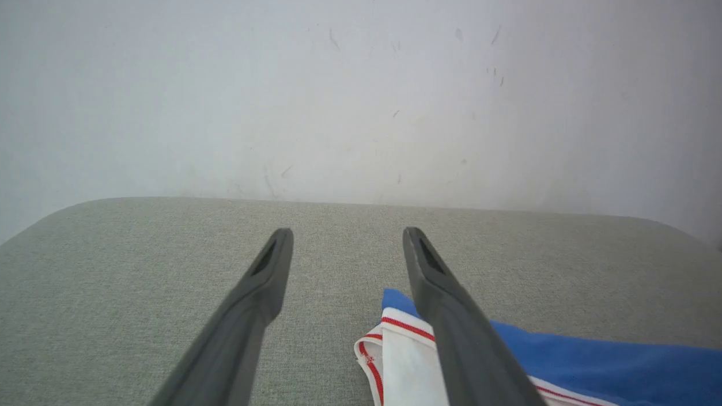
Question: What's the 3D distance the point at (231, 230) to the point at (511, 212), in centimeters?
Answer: 42.8 centimeters

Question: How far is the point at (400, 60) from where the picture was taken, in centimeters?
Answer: 47.4 centimeters

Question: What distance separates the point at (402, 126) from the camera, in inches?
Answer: 20.9 inches

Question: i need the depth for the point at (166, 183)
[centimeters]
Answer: 55.2 centimeters

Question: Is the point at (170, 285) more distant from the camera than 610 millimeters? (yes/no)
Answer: no

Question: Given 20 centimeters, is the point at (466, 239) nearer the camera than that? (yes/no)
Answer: no

